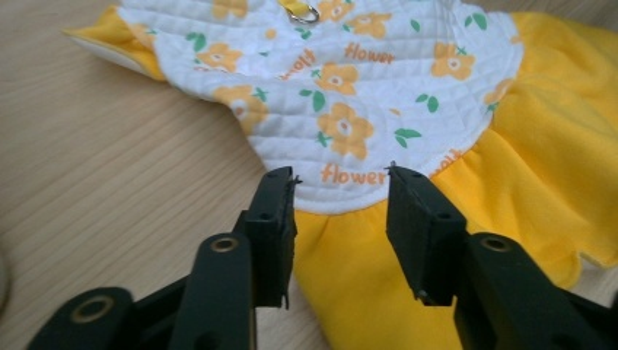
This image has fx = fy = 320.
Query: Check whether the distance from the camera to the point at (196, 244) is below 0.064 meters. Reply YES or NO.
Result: NO
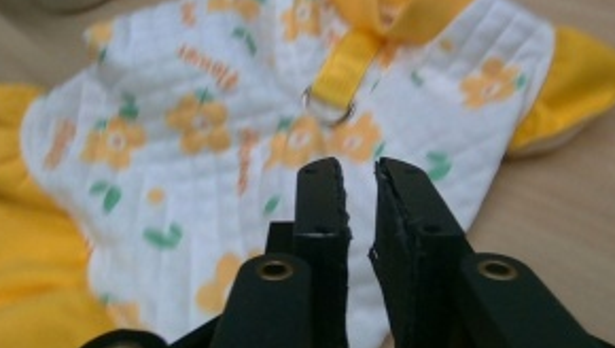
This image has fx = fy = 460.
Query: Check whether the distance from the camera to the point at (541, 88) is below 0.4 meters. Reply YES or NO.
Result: YES
